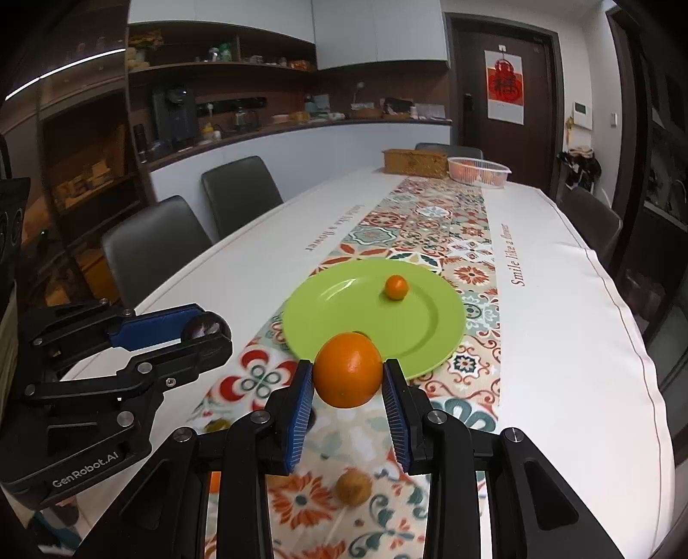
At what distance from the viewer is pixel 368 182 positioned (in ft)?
2.898

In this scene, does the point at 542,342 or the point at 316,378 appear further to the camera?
the point at 542,342

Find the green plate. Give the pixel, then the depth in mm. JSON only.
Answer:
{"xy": [344, 310], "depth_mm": 338}

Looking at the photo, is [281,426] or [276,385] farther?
[276,385]

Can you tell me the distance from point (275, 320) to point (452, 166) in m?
0.913

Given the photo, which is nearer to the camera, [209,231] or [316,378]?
[316,378]

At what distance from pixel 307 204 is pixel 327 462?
0.685 meters

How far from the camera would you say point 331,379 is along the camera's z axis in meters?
0.107

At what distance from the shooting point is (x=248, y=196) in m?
1.080

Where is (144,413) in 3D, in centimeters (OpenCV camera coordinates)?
(-6.8, 3.9, 6.3)

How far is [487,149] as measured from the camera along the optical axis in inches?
71.75

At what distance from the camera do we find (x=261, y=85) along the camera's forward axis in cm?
145.7

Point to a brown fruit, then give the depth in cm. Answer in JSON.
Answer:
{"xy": [354, 486], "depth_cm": 15.3}

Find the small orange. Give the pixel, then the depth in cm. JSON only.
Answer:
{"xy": [396, 287], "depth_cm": 33.0}

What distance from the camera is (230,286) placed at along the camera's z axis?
0.415 metres

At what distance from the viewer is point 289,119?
1637 mm

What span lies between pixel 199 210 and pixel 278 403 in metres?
1.135

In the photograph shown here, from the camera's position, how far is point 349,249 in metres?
0.480

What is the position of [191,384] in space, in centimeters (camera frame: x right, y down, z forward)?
(-18.2, 10.3, 25.8)

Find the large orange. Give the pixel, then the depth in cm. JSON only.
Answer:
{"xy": [347, 370], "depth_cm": 10.6}

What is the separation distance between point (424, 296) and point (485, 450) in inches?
11.29

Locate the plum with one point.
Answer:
[205, 327]
